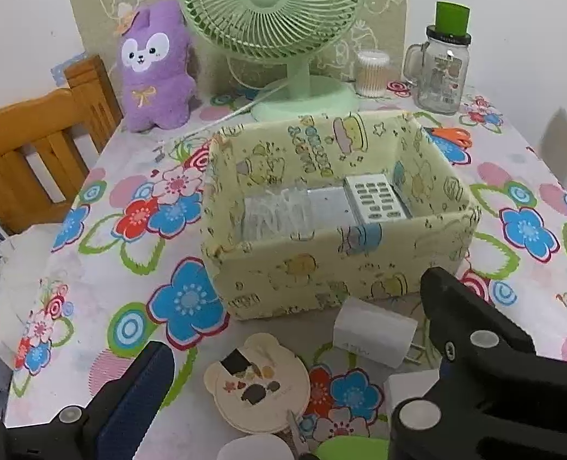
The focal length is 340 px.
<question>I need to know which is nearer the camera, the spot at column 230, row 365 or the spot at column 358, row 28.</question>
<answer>spot at column 230, row 365</answer>
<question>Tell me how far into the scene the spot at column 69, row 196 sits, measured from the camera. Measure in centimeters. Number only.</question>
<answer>71.1</answer>
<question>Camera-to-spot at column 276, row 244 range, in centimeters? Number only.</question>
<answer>20.5</answer>
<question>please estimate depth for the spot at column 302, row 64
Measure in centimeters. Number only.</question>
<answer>45.5</answer>
